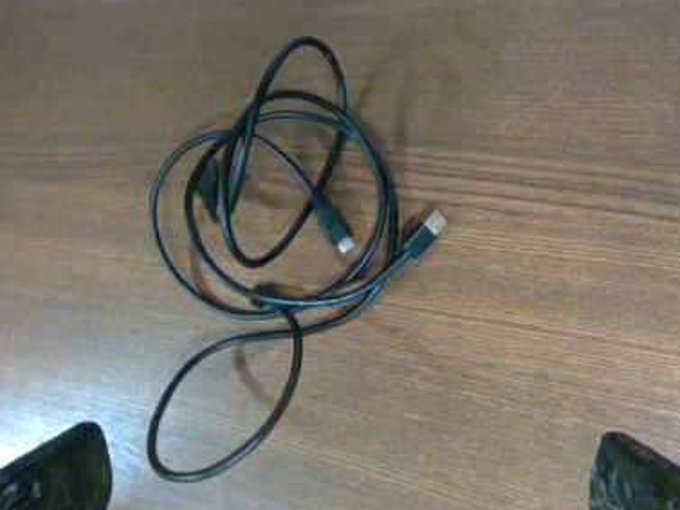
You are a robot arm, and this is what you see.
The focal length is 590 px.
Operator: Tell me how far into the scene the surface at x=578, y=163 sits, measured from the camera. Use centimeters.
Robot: 34.7 centimeters
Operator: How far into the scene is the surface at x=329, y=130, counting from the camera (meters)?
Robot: 0.421 meters
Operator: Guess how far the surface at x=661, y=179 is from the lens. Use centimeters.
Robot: 32.7 centimeters
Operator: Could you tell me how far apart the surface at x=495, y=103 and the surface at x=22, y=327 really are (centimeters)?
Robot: 42.1 centimeters
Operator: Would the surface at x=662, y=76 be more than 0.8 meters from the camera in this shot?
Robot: no
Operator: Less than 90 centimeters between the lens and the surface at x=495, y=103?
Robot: yes
